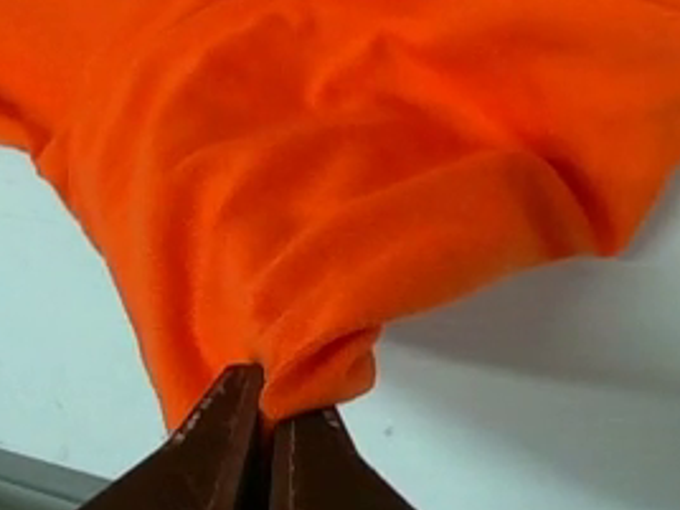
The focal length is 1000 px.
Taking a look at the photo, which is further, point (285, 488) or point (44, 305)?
point (44, 305)

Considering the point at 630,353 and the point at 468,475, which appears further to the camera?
the point at 468,475

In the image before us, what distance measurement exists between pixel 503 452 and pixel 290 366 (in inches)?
4.92

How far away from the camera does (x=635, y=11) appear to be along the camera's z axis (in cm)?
18.8

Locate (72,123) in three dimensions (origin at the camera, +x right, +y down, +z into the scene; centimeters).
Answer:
(-7.2, -3.5, 26.5)

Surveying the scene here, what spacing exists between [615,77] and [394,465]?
0.125 metres

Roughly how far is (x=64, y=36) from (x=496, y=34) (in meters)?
0.123

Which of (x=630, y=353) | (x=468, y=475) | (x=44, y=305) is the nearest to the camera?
(x=630, y=353)

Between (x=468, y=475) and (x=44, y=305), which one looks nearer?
(x=468, y=475)

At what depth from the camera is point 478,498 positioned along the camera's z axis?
0.257 meters

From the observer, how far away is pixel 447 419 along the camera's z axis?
25.4 centimetres

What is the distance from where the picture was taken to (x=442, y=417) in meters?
0.255

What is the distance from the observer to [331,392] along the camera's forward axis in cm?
13.3

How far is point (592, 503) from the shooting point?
0.239 meters

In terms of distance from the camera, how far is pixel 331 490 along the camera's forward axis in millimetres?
95

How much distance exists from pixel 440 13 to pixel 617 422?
100mm

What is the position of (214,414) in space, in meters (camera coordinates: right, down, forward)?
(-0.015, 0.019, 0.119)

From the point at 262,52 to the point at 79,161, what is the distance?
6.4 centimetres

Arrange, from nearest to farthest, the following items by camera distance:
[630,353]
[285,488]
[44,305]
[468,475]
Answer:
1. [285,488]
2. [630,353]
3. [468,475]
4. [44,305]

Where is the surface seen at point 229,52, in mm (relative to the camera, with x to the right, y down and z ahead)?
(-25, -46, 226)

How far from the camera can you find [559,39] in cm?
19.6

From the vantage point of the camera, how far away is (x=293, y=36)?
22.3 cm

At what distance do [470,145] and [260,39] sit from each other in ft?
0.180
